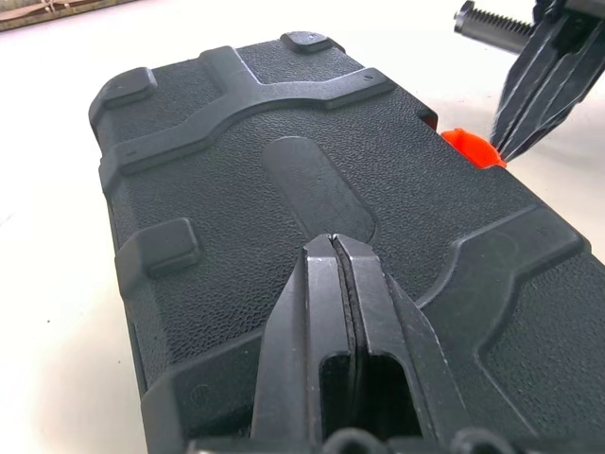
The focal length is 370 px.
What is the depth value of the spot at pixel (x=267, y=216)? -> 12.1 centimeters.
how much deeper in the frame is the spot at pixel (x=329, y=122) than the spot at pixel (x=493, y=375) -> 6.4 centimeters.
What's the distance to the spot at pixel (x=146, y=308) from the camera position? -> 11.0 centimeters.
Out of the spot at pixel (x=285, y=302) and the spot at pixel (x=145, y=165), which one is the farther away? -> The spot at pixel (x=145, y=165).
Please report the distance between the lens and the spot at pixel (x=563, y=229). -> 11.4 centimeters.
